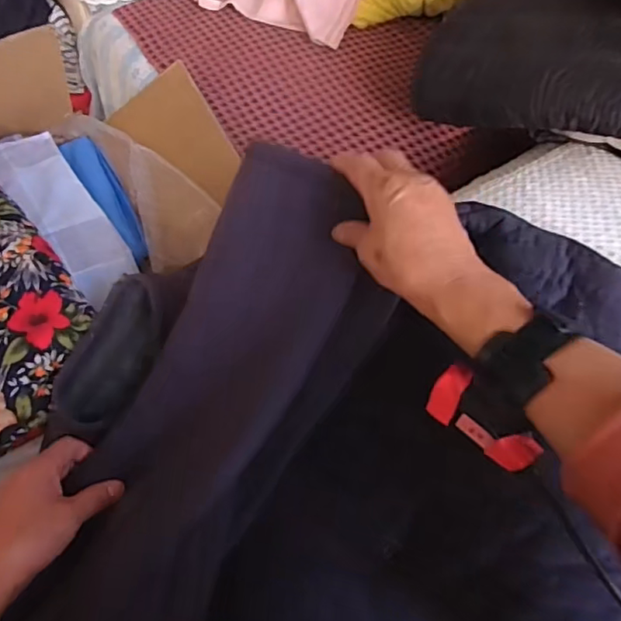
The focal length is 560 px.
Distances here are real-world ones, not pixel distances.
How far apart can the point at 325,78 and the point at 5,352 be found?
1.920 ft

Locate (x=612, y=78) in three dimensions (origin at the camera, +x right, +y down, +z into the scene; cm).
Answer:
(25.5, -20.6, 53.9)

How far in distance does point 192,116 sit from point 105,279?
27.1cm

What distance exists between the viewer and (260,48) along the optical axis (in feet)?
2.724

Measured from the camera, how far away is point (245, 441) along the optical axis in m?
0.416

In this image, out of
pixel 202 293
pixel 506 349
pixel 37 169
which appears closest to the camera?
pixel 506 349

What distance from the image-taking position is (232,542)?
17.41 inches

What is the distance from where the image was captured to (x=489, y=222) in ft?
1.530

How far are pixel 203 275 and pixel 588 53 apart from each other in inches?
15.84

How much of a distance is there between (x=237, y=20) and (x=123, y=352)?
24.10 inches

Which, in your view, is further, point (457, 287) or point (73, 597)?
point (73, 597)

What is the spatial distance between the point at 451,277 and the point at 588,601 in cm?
21.1

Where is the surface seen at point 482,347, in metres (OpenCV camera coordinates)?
(0.095, 0.019, 0.356)

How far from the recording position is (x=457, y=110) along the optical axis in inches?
26.50

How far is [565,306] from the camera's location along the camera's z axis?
0.445m

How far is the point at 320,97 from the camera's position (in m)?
0.788

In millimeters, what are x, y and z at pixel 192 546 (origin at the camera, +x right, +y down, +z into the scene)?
(-86, 163, 396)

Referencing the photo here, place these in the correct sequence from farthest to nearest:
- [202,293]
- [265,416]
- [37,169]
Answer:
1. [37,169]
2. [202,293]
3. [265,416]

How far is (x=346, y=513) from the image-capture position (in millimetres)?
455

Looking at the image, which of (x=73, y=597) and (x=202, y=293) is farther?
(x=202, y=293)

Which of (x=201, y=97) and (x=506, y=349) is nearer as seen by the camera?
(x=506, y=349)

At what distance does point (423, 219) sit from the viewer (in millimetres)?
387

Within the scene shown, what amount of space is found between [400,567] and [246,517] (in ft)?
0.378
